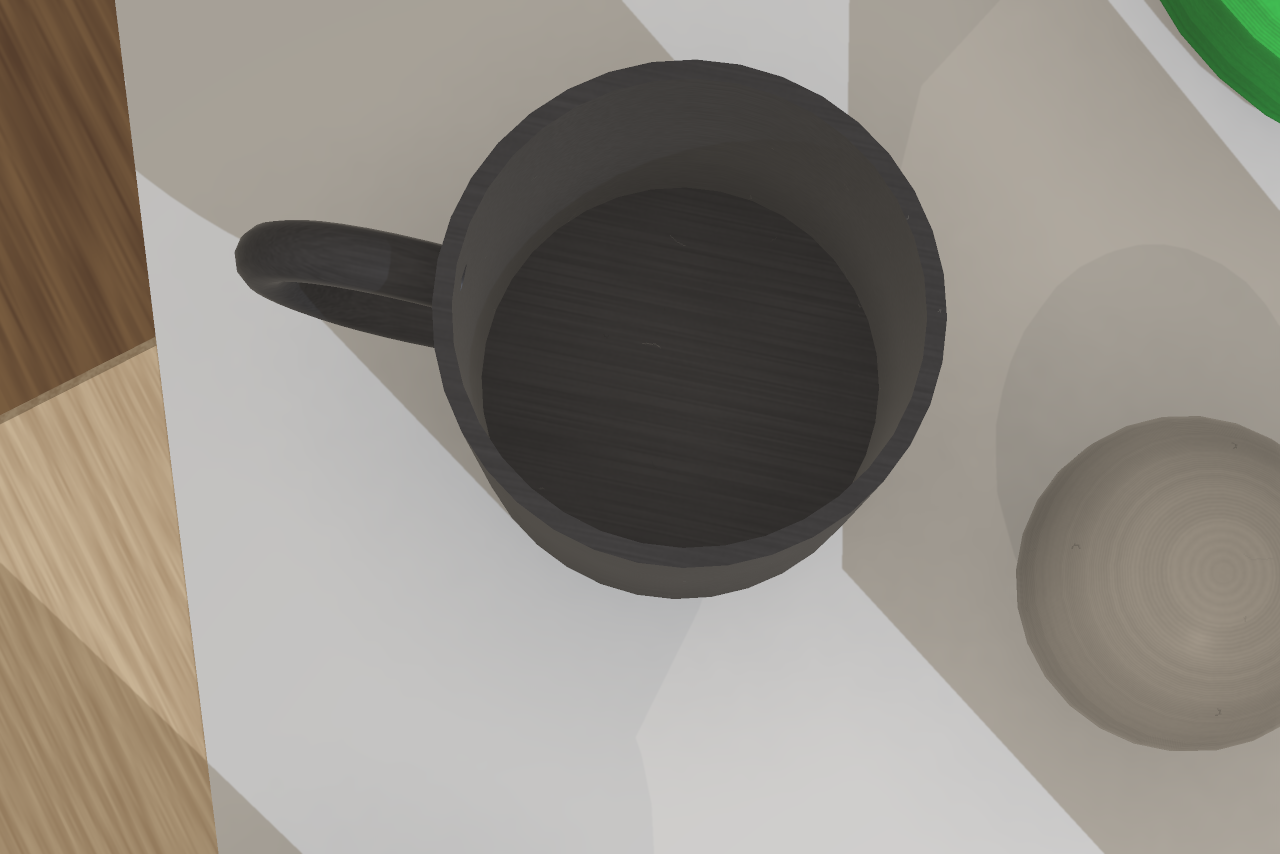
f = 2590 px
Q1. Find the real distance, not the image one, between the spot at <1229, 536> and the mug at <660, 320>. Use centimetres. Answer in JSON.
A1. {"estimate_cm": 11}

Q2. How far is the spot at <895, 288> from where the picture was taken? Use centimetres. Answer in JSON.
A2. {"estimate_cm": 42}

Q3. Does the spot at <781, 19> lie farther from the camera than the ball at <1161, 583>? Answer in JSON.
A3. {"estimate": true}

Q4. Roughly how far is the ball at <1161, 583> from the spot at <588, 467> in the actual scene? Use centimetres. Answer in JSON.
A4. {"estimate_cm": 11}

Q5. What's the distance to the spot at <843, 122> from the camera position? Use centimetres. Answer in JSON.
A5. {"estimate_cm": 39}

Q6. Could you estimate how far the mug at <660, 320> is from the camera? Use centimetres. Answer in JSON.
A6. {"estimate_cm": 47}

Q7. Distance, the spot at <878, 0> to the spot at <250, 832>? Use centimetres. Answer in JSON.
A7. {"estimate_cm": 19}

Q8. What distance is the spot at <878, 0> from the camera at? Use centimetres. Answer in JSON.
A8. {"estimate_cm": 48}

